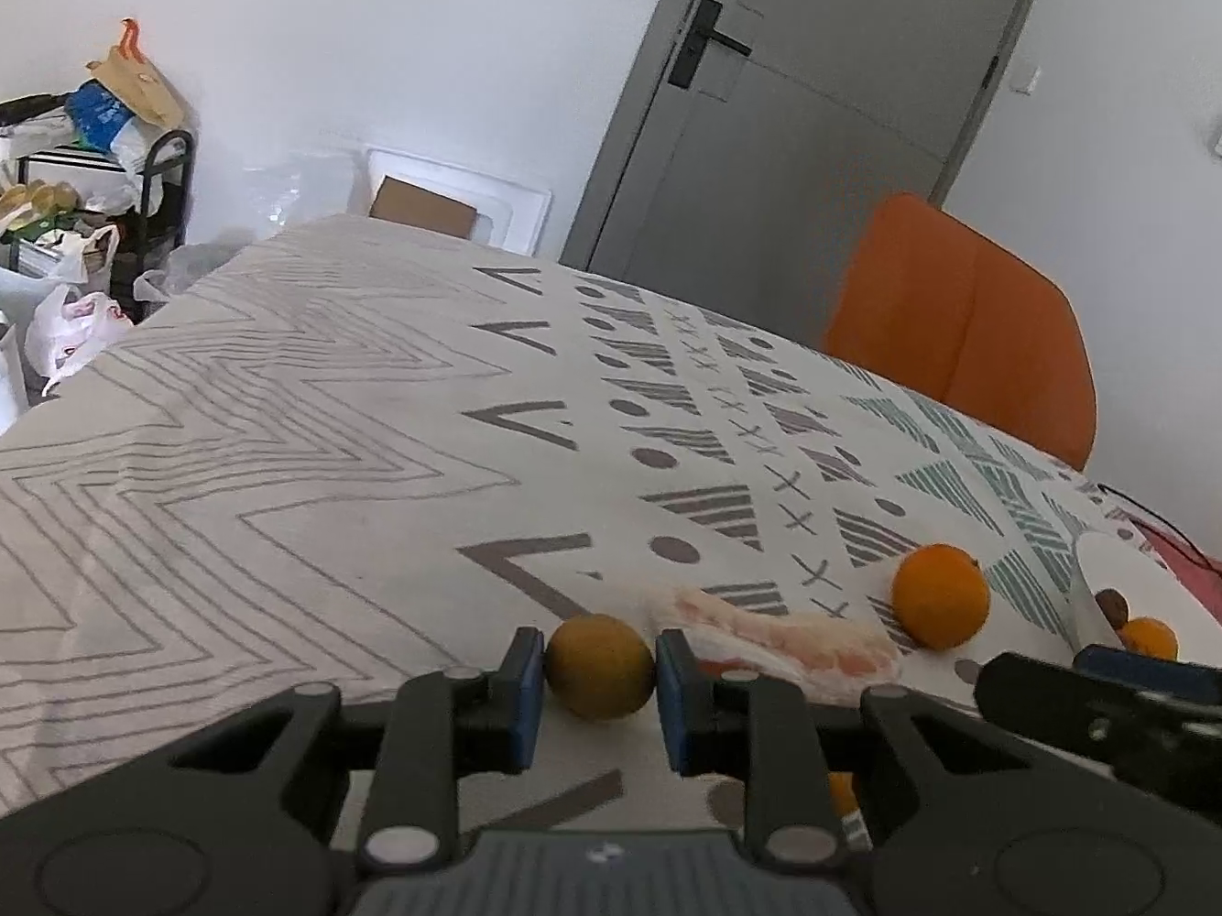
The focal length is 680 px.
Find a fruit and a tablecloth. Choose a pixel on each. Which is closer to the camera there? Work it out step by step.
Fruit: at (599, 666), depth ~ 14.1 cm
Tablecloth: at (263, 441), depth ~ 20.3 cm
Depths: 14.1 < 20.3
Closer: fruit
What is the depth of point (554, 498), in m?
0.233
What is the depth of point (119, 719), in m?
0.114
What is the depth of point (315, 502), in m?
0.190
